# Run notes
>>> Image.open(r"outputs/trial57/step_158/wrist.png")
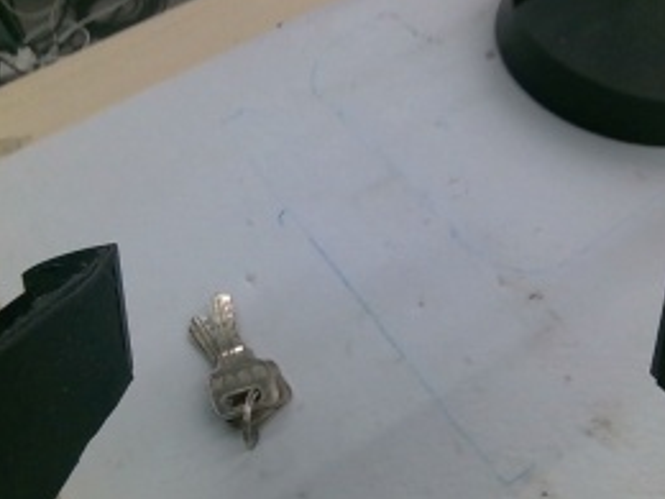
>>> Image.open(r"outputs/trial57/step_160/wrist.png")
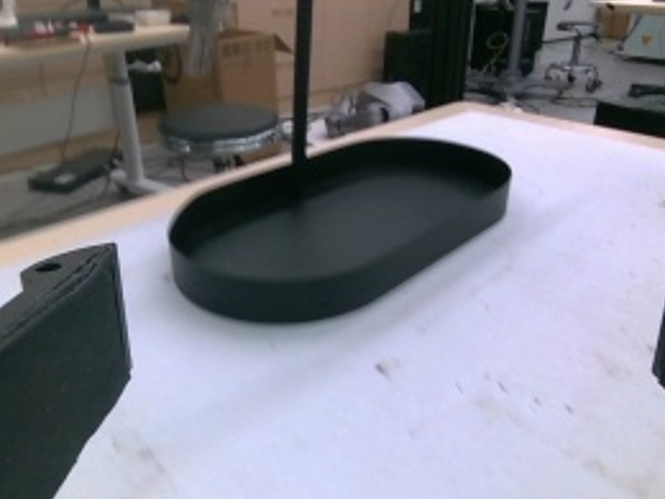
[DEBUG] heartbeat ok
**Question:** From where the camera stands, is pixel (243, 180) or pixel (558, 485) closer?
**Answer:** pixel (558, 485)

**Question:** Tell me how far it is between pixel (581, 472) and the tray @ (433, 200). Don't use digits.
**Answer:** twenty-eight centimetres

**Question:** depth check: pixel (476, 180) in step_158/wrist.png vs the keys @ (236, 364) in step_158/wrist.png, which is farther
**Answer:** pixel (476, 180) in step_158/wrist.png

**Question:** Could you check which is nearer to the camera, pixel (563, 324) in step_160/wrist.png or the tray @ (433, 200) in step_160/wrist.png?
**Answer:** pixel (563, 324) in step_160/wrist.png

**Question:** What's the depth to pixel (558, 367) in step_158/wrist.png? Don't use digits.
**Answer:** twenty-one centimetres

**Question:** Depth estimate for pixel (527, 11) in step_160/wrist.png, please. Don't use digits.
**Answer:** three hundred ninety-three centimetres

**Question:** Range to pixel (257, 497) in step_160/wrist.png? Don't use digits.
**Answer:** twenty-one centimetres

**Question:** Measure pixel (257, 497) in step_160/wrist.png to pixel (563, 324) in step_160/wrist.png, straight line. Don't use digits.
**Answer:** twenty centimetres

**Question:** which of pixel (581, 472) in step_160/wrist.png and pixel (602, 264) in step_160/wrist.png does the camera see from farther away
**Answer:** pixel (602, 264) in step_160/wrist.png

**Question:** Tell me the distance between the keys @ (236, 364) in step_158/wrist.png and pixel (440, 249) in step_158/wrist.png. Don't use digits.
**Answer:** ten centimetres

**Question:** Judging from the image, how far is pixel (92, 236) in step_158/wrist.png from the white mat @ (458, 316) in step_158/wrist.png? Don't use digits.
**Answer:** seventeen centimetres

